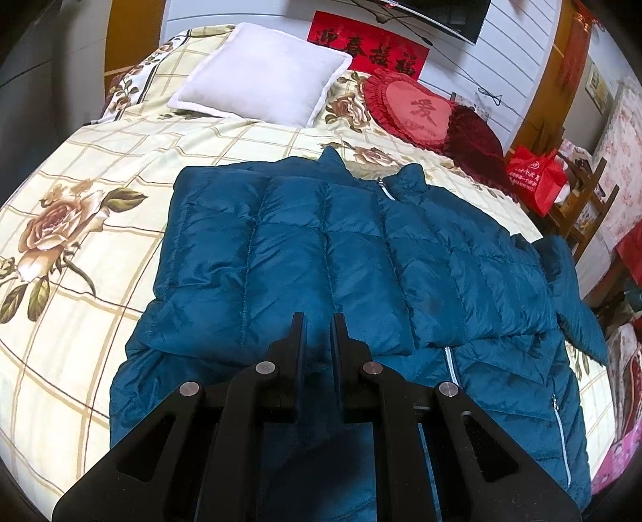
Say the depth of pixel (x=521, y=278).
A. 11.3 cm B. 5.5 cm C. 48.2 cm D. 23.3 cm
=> D.
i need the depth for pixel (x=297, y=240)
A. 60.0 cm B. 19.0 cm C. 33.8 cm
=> B.
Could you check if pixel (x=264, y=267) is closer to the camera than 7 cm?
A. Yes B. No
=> B.
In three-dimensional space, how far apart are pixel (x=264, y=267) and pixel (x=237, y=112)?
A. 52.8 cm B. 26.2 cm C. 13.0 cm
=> A.
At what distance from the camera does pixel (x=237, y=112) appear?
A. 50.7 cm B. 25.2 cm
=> A.
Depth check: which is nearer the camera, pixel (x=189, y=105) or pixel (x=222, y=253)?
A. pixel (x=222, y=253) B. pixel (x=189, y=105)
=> A.
